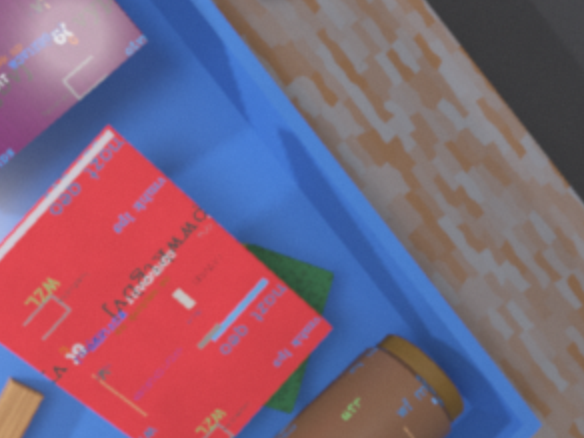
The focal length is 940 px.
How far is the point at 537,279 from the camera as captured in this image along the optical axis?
819 millimetres

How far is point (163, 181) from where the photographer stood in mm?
589

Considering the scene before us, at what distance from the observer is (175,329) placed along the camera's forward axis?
0.623m

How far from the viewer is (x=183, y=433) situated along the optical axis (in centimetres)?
65.0

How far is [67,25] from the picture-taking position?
590 millimetres

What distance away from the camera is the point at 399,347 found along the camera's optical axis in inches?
27.73

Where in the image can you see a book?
(143,307)

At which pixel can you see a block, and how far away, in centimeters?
(11, 415), 64.5 centimeters

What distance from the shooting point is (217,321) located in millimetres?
634

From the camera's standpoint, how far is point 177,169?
27.98 inches

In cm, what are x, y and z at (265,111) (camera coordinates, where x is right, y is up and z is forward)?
(-2.0, 7.9, 68.3)
